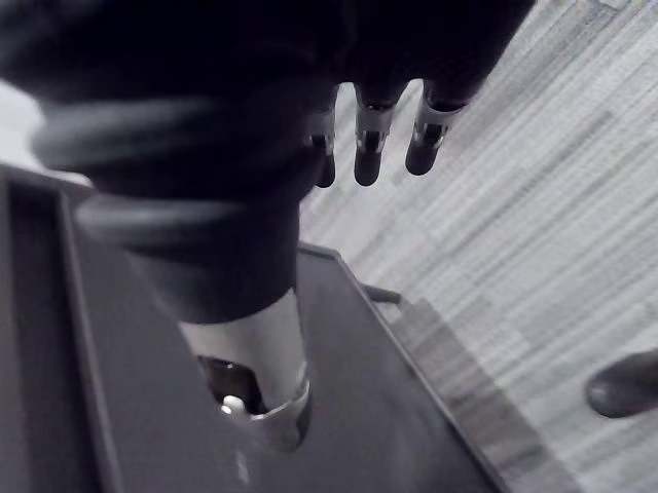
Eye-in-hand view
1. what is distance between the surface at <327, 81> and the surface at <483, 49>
The surface at <327, 81> and the surface at <483, 49> are 5.2 cm apart.
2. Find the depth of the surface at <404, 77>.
The surface at <404, 77> is at a depth of 9.0 cm.
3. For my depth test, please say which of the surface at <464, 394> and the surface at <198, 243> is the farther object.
Measured from the camera, the farther of the surface at <464, 394> and the surface at <198, 243> is the surface at <464, 394>.
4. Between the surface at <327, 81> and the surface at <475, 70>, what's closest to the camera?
Checking the surface at <327, 81> against the surface at <475, 70>, the one with less depth is the surface at <327, 81>.
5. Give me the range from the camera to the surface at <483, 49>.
In this image, the depth of the surface at <483, 49> is roughly 8.3 cm.
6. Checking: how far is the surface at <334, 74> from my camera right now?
The range from the camera to the surface at <334, 74> is 6.3 cm.
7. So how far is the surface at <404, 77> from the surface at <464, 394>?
The distance from the surface at <404, 77> to the surface at <464, 394> is 69.4 cm.
